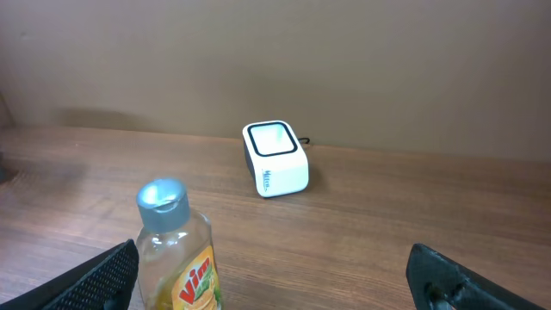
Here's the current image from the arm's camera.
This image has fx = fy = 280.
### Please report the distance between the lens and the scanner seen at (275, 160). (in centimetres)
44.3cm

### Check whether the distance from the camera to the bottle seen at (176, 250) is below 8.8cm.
No

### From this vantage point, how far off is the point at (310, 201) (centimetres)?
44.5cm

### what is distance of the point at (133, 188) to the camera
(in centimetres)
49.5cm

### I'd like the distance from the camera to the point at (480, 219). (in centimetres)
39.3cm

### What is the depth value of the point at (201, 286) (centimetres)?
20.8cm

